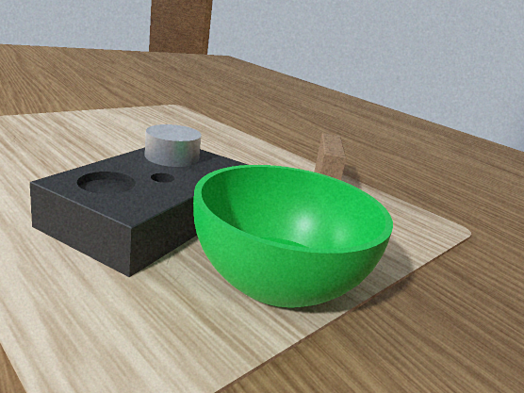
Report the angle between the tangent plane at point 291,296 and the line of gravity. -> 30 degrees.
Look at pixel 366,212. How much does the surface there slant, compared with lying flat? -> 85 degrees.
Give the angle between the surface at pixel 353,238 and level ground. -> 65 degrees.
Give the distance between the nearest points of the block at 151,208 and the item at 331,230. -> 1 cm.
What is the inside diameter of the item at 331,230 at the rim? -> 9 cm.
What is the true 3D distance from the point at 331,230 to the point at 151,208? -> 10 cm.
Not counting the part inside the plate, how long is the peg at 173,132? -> 2 cm.
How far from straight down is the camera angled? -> 66 degrees.
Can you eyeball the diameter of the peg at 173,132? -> 4 cm.
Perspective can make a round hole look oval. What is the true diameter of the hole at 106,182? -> 3 cm.
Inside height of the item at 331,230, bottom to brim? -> 4 cm.
